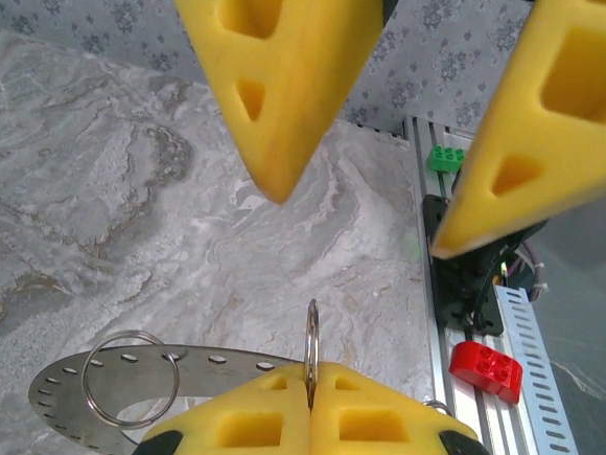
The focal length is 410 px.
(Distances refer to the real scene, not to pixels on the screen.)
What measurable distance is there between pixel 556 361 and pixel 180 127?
0.510 m

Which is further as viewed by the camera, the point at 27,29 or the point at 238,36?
the point at 27,29

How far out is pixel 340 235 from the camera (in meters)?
0.464

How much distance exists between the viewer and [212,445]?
0.061m

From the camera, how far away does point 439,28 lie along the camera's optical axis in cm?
60.2

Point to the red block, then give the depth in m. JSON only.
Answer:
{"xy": [484, 368], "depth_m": 0.360}

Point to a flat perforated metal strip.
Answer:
(74, 387)

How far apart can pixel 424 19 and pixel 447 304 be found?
42.1 centimetres

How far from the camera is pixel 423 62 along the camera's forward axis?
0.638 meters

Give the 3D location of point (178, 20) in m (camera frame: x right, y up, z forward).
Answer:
(-0.196, 0.324, 0.645)

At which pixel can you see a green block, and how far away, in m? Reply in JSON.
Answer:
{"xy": [446, 157], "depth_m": 0.598}

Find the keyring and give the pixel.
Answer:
(311, 335)

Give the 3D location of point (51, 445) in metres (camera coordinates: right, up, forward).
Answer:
(-0.167, -0.144, 0.266)

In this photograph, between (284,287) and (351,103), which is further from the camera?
(351,103)

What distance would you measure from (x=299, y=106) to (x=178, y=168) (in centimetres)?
43.9

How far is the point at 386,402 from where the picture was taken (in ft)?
0.233

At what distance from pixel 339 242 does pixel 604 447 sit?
0.306 meters

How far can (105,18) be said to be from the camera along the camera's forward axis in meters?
0.657

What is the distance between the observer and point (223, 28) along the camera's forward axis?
65 mm

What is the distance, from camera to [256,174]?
69 millimetres

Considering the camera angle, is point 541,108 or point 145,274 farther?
point 145,274
